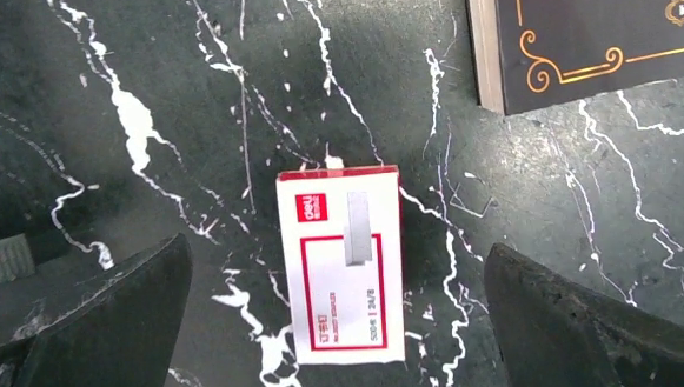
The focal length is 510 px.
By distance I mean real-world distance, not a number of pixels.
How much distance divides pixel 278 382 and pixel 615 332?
0.145 metres

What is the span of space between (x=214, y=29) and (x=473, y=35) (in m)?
0.081

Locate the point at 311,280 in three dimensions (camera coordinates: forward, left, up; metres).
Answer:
(0.172, 0.010, -0.029)

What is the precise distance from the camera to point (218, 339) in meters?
0.193

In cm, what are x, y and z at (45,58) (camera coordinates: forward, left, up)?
(16.5, 9.7, 4.4)

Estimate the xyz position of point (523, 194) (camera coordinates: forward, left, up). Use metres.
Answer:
(0.171, -0.061, 0.000)

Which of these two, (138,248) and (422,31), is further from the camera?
(138,248)

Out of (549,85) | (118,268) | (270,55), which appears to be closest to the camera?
(118,268)

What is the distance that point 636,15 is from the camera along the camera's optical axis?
0.141 metres

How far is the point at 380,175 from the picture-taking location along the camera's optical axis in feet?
0.526

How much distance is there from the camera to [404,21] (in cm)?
15.7

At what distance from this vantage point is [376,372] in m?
0.194

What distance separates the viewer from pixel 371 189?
0.531ft

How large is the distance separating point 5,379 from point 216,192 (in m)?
0.111

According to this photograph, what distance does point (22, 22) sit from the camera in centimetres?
16.2

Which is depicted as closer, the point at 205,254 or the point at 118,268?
the point at 118,268

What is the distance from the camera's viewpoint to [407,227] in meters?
0.177

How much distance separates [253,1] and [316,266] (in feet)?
0.286

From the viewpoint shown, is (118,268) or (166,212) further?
(166,212)

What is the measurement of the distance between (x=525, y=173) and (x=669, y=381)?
0.111m

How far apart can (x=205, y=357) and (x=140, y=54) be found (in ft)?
0.371

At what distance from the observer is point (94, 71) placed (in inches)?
6.53

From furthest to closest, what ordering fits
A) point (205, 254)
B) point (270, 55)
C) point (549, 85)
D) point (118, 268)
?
point (205, 254)
point (270, 55)
point (549, 85)
point (118, 268)
